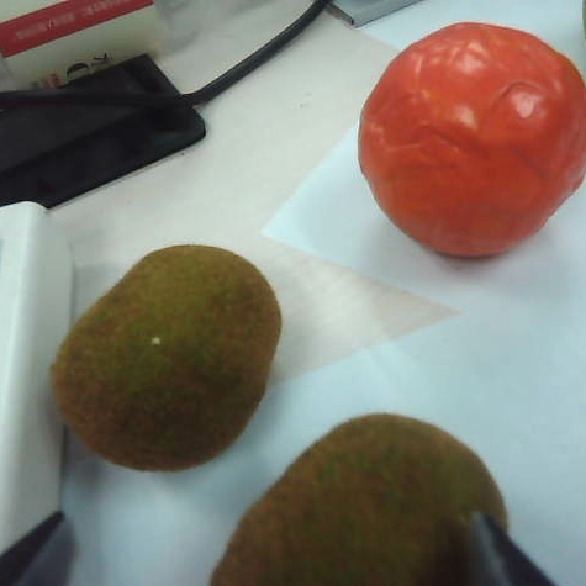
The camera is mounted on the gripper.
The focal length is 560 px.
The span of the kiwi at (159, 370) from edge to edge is 67 mm.
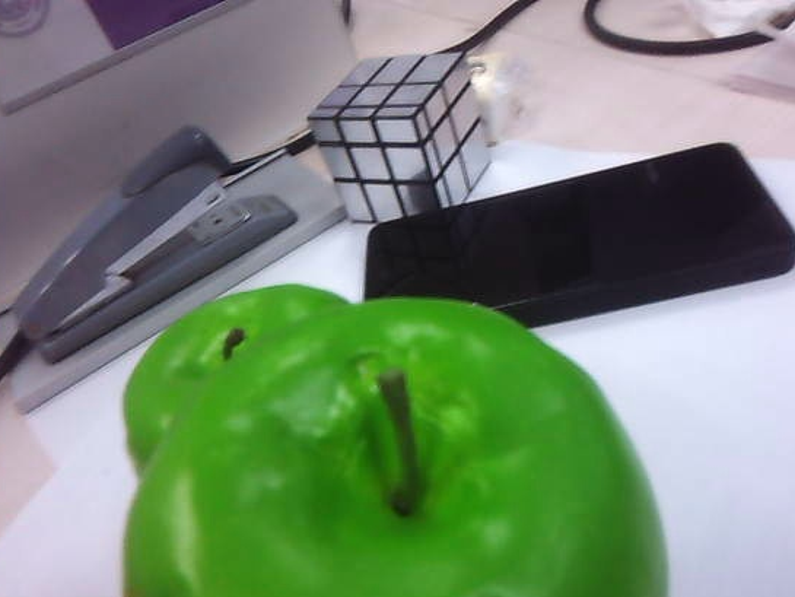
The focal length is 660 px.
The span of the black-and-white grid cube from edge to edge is 78 mm.
